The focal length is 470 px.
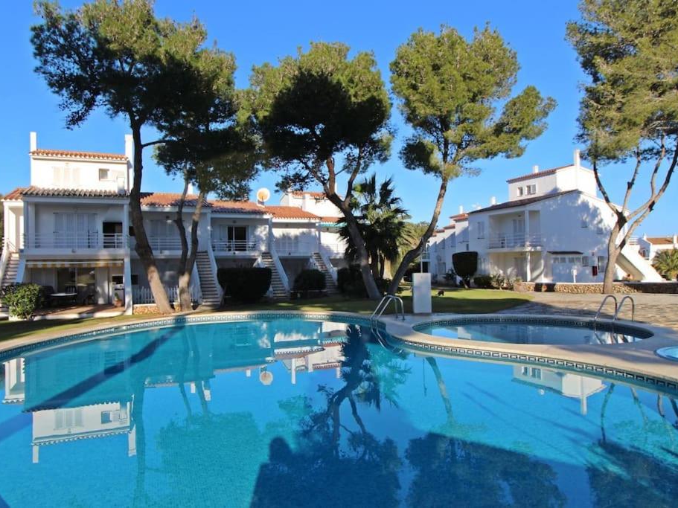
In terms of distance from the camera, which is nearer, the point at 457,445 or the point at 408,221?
the point at 457,445

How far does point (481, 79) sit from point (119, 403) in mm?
20629

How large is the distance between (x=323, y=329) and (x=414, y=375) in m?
8.23

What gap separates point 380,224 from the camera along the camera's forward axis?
2867cm

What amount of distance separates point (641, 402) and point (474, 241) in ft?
128

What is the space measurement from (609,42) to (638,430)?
26.8 m

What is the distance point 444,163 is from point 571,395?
16730 mm

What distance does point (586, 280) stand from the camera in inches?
1633

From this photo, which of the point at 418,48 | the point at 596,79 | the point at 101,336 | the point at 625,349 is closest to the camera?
the point at 625,349

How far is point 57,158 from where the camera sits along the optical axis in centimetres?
2877

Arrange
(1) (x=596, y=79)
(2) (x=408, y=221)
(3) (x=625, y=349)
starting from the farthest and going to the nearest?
(2) (x=408, y=221)
(1) (x=596, y=79)
(3) (x=625, y=349)

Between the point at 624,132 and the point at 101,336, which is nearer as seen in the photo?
the point at 101,336

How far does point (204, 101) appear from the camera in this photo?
21.1 meters

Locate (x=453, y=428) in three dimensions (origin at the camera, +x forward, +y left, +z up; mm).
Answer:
(7705, -1880, -2862)

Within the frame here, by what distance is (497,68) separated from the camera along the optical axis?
23.2 meters

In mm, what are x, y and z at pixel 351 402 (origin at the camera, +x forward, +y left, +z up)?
(9275, -248, -2962)

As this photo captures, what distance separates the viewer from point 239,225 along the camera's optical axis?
3441 centimetres

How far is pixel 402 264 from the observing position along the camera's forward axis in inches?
966

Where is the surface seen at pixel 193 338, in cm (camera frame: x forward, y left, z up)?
(1756, 555, -320)

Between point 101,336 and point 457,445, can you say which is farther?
point 101,336

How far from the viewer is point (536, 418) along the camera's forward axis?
26.2 ft

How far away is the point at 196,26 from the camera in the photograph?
71.0ft

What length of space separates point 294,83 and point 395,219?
1061cm
